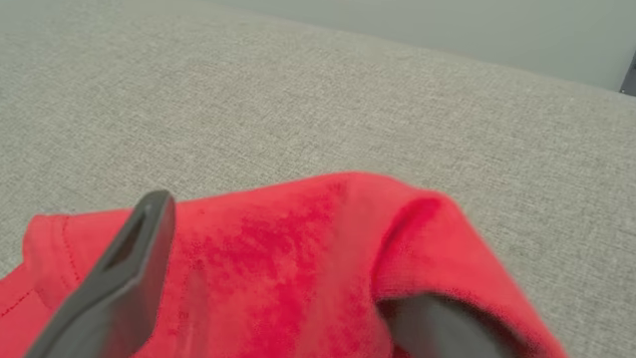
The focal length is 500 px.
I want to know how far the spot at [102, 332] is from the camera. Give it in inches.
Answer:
It's roughly 2.8 inches from the lens.
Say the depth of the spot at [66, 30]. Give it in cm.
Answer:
It's about 37.6 centimeters away.
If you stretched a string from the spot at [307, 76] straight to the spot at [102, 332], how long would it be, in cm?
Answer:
Somewhere around 25.0 centimeters.
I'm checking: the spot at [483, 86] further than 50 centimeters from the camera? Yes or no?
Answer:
No.
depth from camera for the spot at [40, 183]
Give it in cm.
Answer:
24.9 centimeters from the camera.
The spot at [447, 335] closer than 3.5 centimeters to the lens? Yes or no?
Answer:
No.
